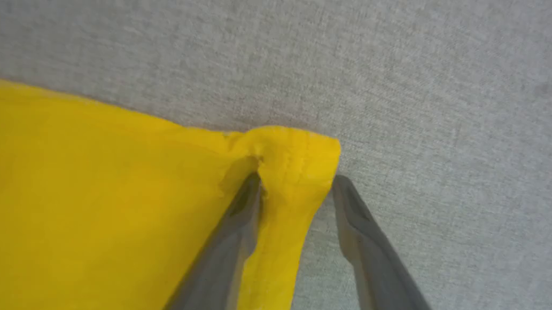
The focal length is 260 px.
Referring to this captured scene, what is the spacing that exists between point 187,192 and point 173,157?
0.01 meters

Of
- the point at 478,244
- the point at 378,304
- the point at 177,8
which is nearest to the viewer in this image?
the point at 378,304

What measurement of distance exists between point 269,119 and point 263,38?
0.095 ft

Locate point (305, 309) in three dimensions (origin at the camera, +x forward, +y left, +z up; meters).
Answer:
(0.108, -0.012, -0.064)

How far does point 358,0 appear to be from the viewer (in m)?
0.10

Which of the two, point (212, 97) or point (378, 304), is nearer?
point (378, 304)

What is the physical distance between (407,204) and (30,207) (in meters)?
0.14

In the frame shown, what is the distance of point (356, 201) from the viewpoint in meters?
0.09

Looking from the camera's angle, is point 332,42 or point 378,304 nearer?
point 378,304

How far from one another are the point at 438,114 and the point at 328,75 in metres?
0.05

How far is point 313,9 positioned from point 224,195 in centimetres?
7.8

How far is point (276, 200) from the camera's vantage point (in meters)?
0.10

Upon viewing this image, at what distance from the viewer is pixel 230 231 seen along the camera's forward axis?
0.257 feet

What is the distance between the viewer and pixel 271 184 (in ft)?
0.32

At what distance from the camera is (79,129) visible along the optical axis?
9.2 centimetres

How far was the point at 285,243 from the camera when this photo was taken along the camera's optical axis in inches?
4.04

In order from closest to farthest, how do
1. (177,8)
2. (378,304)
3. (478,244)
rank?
(378,304) < (177,8) < (478,244)

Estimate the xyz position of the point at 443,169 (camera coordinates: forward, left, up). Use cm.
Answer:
(10.9, -7.2, -0.6)

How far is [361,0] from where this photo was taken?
0.323 ft

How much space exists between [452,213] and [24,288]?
176mm

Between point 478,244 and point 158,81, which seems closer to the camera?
point 158,81

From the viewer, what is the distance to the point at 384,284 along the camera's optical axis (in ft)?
0.21

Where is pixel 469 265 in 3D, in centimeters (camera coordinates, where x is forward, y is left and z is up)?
(11.7, -9.0, -5.2)
